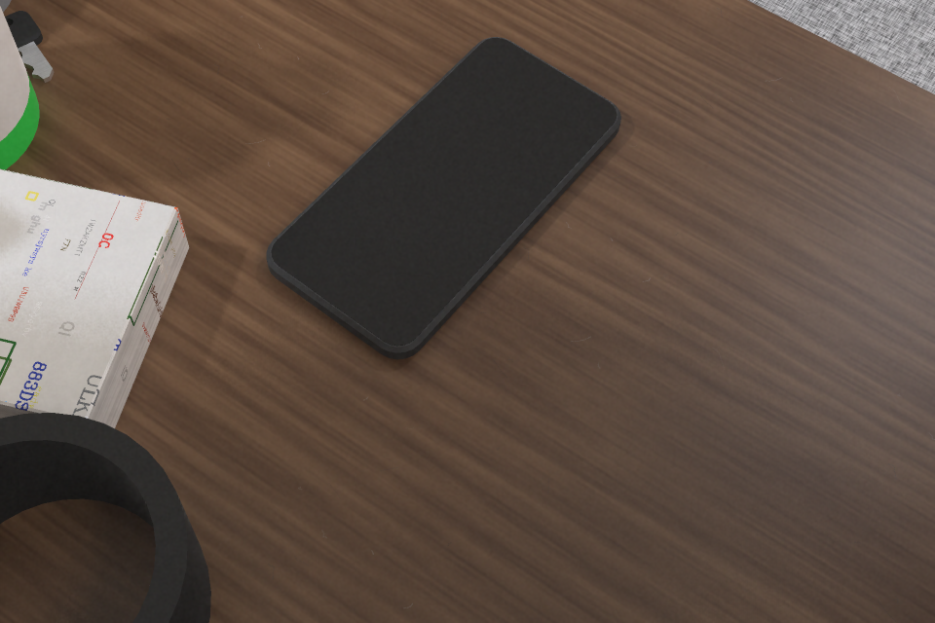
Give an estimate of the distance between the phone at 443,197 and the key at 28,44.
(1) 33 cm (2) 60 cm (3) 19 cm (4) 10 cm
(3)
Give an estimate of the distance between the surface at 300,489 and the surface at 29,194.
(1) 14 cm (2) 31 cm (3) 7 cm (4) 67 cm
(1)
Give an estimate of the distance between the surface at 132,426 and the surface at 158,238.
(1) 7 cm (2) 3 cm
(1)
Give an estimate of the distance between the surface at 577,100 and the surface at 526,207.
(1) 6 cm (2) 3 cm (3) 25 cm (4) 12 cm
(1)
At what distance from the camera does the key at 28,44 appear?
(1) 31 cm (2) 51 cm
(2)
What distance separates the surface at 502,193 from the camera?
(1) 28 cm (2) 47 cm (3) 17 cm (4) 10 cm
(2)
